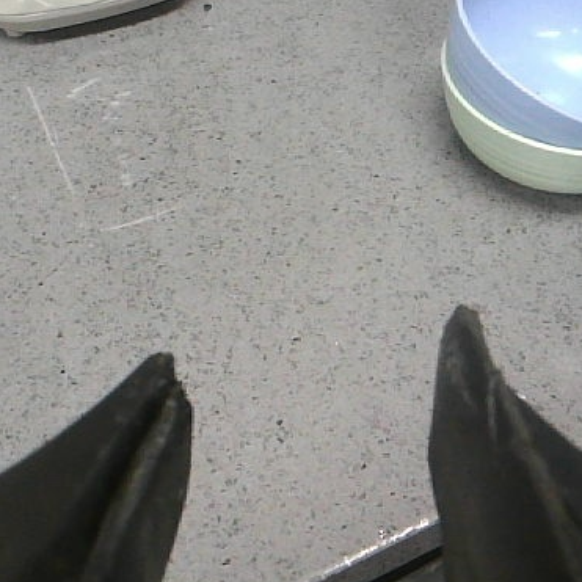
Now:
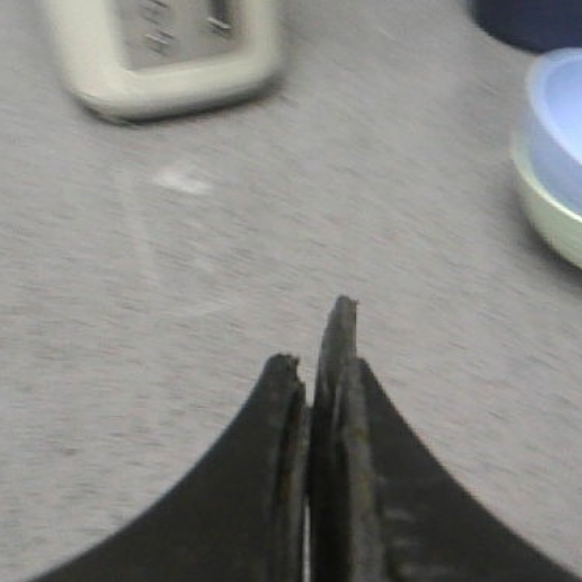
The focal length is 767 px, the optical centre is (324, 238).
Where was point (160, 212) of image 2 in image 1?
[72, 136]
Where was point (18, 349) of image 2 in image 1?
out of view
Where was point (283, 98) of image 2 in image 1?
[201, 2]
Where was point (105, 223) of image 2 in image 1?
[14, 151]
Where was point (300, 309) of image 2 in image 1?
[220, 233]
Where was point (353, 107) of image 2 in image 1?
[274, 11]
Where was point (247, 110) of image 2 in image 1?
[161, 19]
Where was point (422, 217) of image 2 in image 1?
[345, 128]
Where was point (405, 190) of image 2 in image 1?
[328, 100]
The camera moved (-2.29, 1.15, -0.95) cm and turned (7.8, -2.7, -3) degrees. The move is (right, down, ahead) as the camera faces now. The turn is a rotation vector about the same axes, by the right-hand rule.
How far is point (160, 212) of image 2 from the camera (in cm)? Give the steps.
In image 1: (72, 136)
Lens distortion: small
Corrected for the turn = (72, 136) rotated by (-7.8, 2.7, 3) degrees = (117, 230)
Shift in x = 117 − 160 = -43 px
Pixels from centre = 117 − 324 = -207 px
Depth = (focal length × move right − pixels from centre × move ahead) / shift = (767 × (-2.29) − (-207) × (-0.95)) / (-43) = (-1756.43 − 196.65) / (-43) = -1953.08 / (-43) = 45.4 cm
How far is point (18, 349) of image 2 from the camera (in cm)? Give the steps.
In image 1: out of view, so can't triangulate
Depth by eye ≈ 38.4 cm
